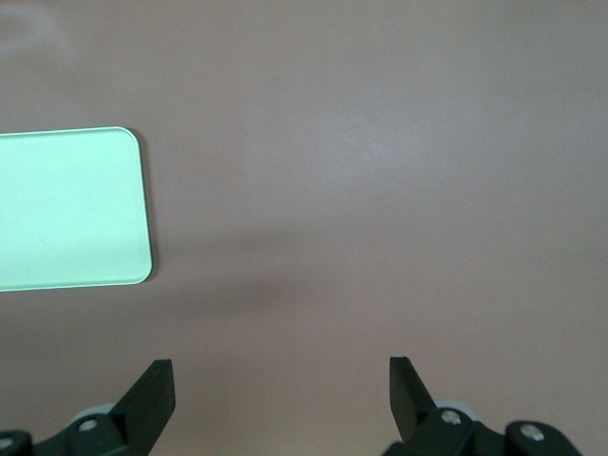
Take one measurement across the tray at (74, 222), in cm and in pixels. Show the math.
Physical size ~ 26.6 cm
Edges: (67, 130), (76, 286)
Size in pixels = sqrt((76 - 67)**2 + (286 - 130)**2) = 156 px
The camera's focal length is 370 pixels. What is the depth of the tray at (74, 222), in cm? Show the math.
Depth = focal length * physical size / size in pixels = 370 * 26.6 / 156 = 63.1 cm
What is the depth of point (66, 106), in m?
0.61
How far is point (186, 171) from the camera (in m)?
0.62
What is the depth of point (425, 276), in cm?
63.2
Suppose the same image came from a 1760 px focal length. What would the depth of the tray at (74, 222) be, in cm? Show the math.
Depth = focal length * physical size / size in pixels = 1760 * 26.6 / 156 = 300.1 cm
